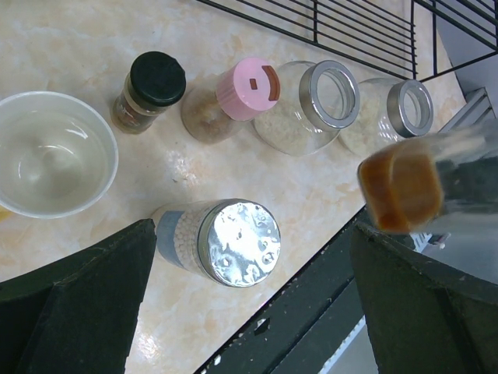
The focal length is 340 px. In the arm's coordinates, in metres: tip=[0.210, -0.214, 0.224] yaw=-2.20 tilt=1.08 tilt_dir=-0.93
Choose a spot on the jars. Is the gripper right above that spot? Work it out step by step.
Jars: at (236, 242)
Going straight down, the gripper lands at: (190, 231)
Error right in the image ≈ 0.025 m
Error up in the image ≈ -0.008 m
Image right, in the arm's axes = (cos(yaw), sin(yaw)) = (cos(-2.20), sin(-2.20)) = (-0.589, -0.808)
Image up, in the arm's axes = (-sin(yaw), cos(yaw)) = (0.808, -0.589)
Move = error right · image right + error up · image up = 0.025 · (-0.589, -0.808) + (-0.008) · (0.808, -0.589) = (-0.021, -0.015) m
Target = tip + move = (0.210, -0.214) + (-0.021, -0.015) = (0.189, -0.229) m
Length of the move = √((-0.021)² + (-0.015)²) = 0.026 m
Lined up (within 0.02 m)? 0.026 ≥ 0.02, so no
